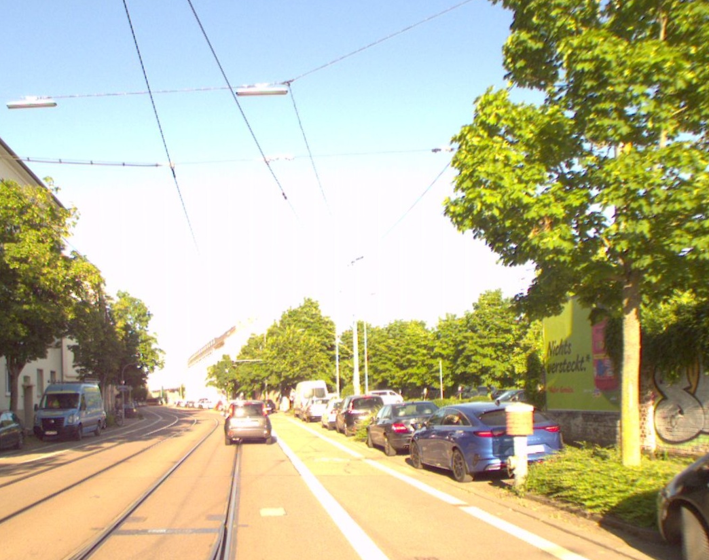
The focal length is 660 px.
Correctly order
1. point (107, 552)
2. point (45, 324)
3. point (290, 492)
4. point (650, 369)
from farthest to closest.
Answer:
point (45, 324)
point (650, 369)
point (290, 492)
point (107, 552)

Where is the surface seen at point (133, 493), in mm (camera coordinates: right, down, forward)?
(-3786, 3554, 10395)

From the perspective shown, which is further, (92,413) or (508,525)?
(92,413)

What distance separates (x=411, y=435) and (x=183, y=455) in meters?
6.41

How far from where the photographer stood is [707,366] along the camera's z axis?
11.8 meters

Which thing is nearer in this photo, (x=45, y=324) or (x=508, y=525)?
(x=508, y=525)

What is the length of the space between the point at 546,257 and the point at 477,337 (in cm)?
6164

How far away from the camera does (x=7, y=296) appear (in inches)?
967

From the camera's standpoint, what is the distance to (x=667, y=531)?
6.38 m

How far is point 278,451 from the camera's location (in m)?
19.4

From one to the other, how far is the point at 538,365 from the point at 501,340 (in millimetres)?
52244

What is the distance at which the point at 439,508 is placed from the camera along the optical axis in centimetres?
929

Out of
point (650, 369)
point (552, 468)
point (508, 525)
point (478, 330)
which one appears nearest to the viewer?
point (508, 525)

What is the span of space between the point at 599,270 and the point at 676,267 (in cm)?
90

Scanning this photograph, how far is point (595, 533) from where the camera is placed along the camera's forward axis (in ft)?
25.0

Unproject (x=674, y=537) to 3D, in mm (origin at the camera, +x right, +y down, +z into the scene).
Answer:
(2867, 2360, 6326)

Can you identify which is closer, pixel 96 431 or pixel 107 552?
pixel 107 552

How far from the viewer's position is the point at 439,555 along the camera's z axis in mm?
6436

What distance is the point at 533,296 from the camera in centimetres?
1115

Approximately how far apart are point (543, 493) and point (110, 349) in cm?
3551

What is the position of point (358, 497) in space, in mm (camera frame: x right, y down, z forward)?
(32, 3415, 10287)

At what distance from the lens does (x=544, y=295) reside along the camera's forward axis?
36.1 ft

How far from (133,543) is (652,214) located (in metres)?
6.78
